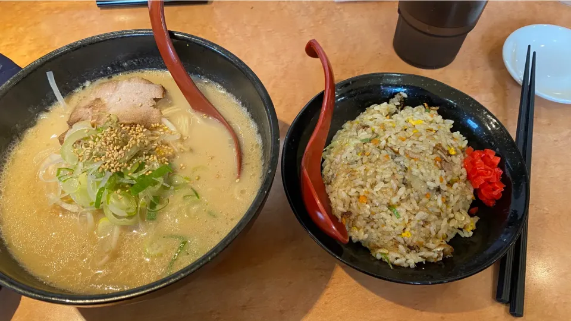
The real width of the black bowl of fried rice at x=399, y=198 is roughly 188 mm.
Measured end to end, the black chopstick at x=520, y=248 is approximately 201 mm.
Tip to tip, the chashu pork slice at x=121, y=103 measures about 74 mm.
